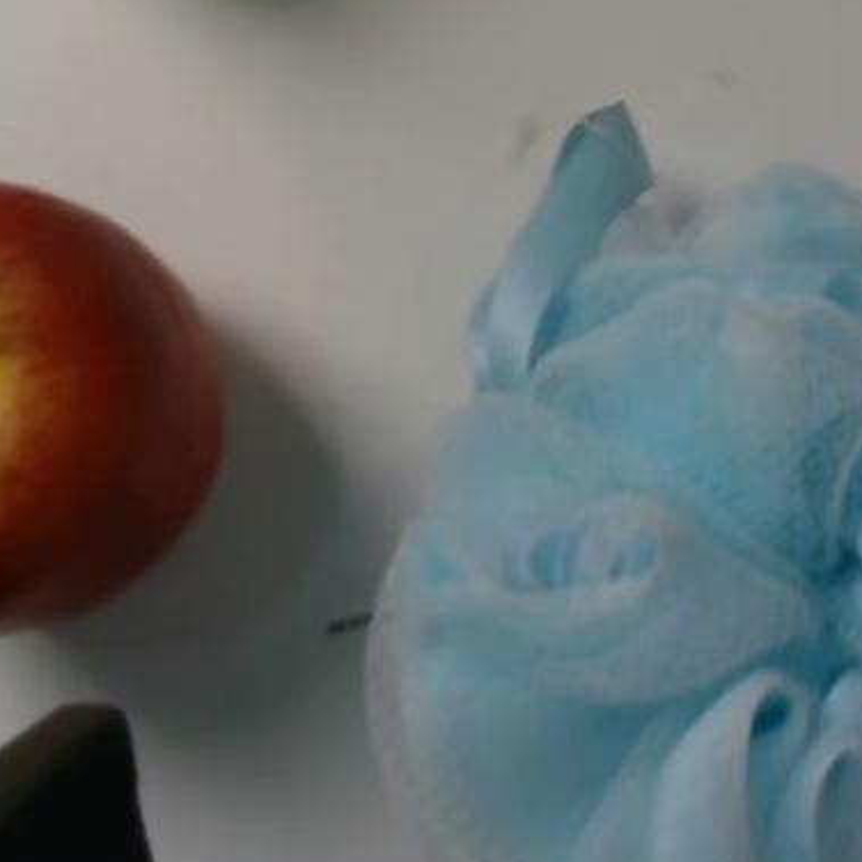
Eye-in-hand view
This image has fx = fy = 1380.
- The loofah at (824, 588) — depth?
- 6.9 inches, roughly.
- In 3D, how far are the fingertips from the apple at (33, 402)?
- Something like 5.3 inches.
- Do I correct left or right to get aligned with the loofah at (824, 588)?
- For the loofah at (824, 588), it's right.
